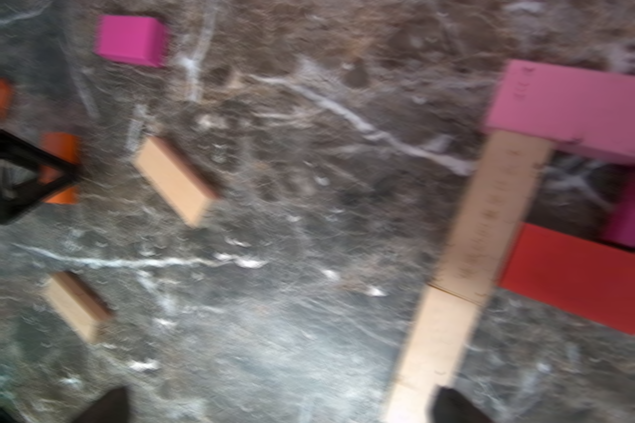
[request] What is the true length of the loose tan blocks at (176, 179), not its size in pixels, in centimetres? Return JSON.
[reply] {"value_cm": 7.6}
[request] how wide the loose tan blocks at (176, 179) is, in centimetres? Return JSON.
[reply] {"value_cm": 2.9}
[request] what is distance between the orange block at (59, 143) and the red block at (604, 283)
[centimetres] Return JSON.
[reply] {"value_cm": 37.7}
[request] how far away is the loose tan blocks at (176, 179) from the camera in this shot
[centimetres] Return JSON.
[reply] {"value_cm": 22.3}
